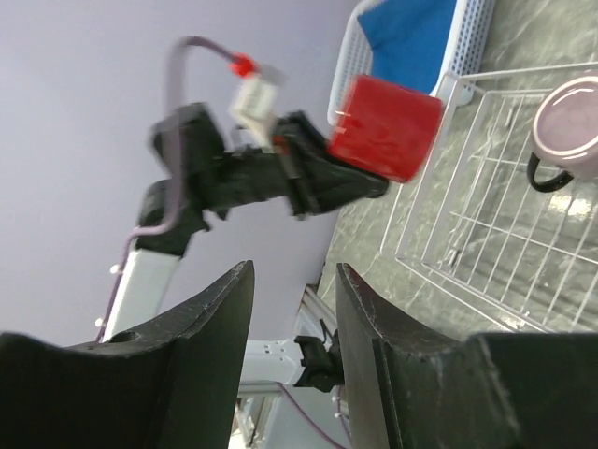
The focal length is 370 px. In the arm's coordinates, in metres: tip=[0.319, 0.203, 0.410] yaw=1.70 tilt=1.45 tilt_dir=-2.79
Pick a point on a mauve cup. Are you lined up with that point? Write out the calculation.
Mauve cup: at (565, 122)
Going straight down, the gripper lands: right of the picture
Error right in the picture ≈ 0.009 m (measured parallel to the ground, though from here the point appears left of the landing spot)
Error up in the picture ≈ 0.175 m
Picture right, in the arm's axes = (cos(yaw), sin(yaw)) = (cos(1.70), sin(1.70)) = (-0.129, 0.992)
Picture up, in the arm's axes = (-sin(yaw), cos(yaw)) = (-0.992, -0.129)
Move = error right · picture right + error up · picture up = 0.009 · (-0.129, 0.992) + 0.175 · (-0.992, -0.129) = (-0.175, -0.014) m
Goal = tip + move = (0.319, 0.203) + (-0.175, -0.014) = (0.144, 0.189) m
Length of the move = √((-0.175)² + (-0.014)²) = 0.176 m
Lined up (within 0.02 m)? 0.176 ≥ 0.02, so no
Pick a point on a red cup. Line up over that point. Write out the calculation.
Red cup: at (387, 126)
Going straight down, the gripper lands: right of the picture
Error right in the picture ≈ -0.076 m
Error up in the picture ≈ 0.179 m
Picture right, in the arm's axes = (cos(yaw), sin(yaw)) = (cos(1.70), sin(1.70)) = (-0.129, 0.992)
Picture up, in the arm's axes = (-sin(yaw), cos(yaw)) = (-0.992, -0.129)
Move = error right · picture right + error up · picture up = -0.076 · (-0.129, 0.992) + 0.179 · (-0.992, -0.129) = (-0.168, -0.098) m
Goal = tip + move = (0.319, 0.203) + (-0.168, -0.098) = (0.151, 0.105) m
Length of the move = √((-0.168)² + (-0.098)²) = 0.194 m
Lined up before moving (within 0.02 m)? 0.194 ≥ 0.02, so no
